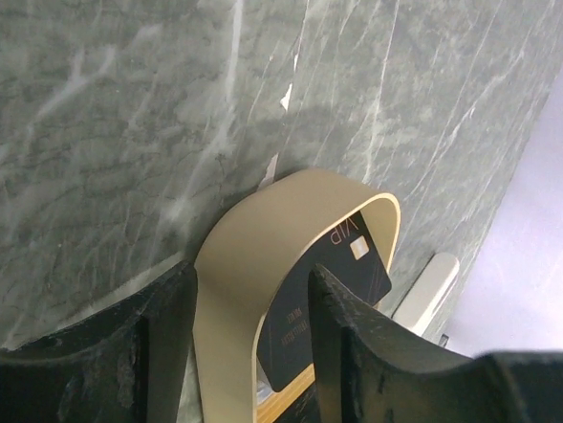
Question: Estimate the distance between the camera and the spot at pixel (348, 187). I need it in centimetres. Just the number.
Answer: 17.2

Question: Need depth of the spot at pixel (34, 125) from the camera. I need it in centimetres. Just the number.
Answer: 10.1

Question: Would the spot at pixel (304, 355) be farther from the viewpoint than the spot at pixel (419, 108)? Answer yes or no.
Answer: no

